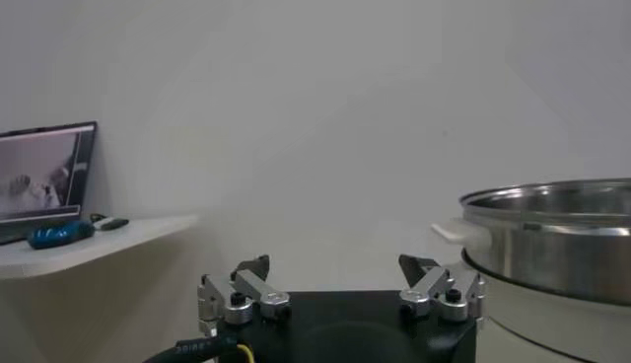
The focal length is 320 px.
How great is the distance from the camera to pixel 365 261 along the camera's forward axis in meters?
0.67

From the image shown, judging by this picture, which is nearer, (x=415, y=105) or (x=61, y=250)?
(x=61, y=250)

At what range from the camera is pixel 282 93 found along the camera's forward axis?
0.67m

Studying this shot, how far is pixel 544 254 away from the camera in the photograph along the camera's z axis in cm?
28.3

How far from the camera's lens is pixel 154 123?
2.312ft

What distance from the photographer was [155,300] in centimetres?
73.1

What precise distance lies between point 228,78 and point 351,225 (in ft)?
1.32

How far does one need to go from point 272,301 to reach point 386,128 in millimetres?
539

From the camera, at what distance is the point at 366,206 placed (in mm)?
665

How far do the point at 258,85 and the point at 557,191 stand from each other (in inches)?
22.03

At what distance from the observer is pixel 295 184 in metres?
0.68

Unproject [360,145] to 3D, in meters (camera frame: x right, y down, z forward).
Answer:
(0.085, -0.079, 0.658)

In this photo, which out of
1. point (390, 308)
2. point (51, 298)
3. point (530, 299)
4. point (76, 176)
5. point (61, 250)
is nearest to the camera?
point (390, 308)

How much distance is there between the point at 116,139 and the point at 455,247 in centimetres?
76.1

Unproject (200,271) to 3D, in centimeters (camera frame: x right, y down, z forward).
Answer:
(-26.2, 19.3, 71.5)

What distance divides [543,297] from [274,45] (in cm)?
61.5

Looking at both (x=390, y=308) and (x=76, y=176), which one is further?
(x=76, y=176)

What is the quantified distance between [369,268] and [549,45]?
55.4cm

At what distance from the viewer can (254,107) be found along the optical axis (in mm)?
677

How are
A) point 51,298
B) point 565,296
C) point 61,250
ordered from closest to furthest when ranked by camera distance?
point 565,296, point 61,250, point 51,298

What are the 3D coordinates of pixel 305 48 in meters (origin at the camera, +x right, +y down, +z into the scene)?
(-0.028, -0.276, 0.659)

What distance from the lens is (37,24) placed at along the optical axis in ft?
2.38
